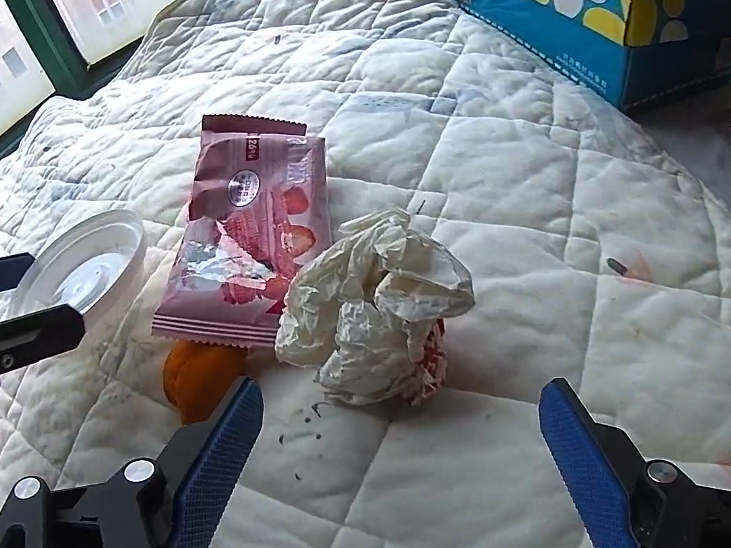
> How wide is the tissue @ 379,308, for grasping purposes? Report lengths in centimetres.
about 5.7 centimetres
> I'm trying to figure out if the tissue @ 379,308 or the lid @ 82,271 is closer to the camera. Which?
the tissue
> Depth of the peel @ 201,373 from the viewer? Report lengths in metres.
about 0.150 metres
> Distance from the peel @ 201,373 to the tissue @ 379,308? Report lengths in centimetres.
about 7.9 centimetres
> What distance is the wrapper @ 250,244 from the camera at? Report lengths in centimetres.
about 17.1 centimetres
